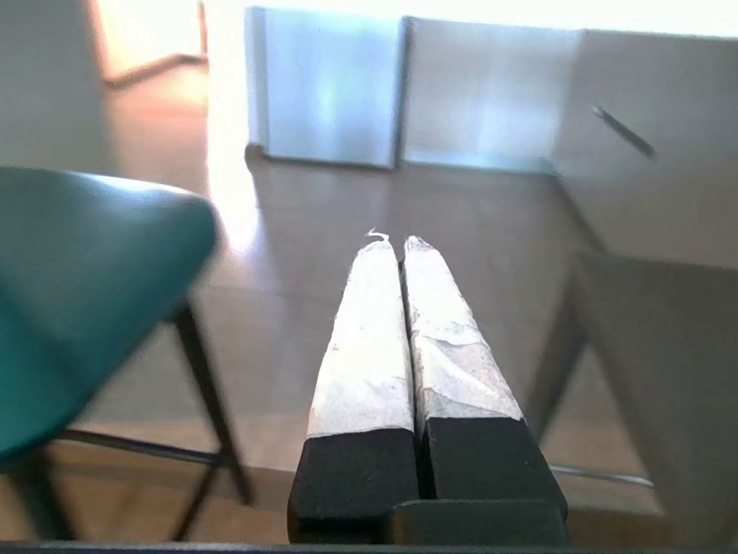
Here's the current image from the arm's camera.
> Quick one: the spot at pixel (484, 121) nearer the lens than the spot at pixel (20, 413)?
Nope
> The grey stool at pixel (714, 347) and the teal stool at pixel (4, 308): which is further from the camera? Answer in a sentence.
My answer is the grey stool.
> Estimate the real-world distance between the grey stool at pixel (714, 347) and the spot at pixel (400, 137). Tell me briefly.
~1.9 m
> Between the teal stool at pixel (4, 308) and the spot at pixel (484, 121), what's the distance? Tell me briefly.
Close to 2.1 m.
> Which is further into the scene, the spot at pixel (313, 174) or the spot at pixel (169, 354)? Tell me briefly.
Probably the spot at pixel (313, 174).
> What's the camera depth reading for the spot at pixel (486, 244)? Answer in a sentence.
That's 1.8 m.
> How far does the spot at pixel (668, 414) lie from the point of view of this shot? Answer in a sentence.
I'd estimate 0.4 m.
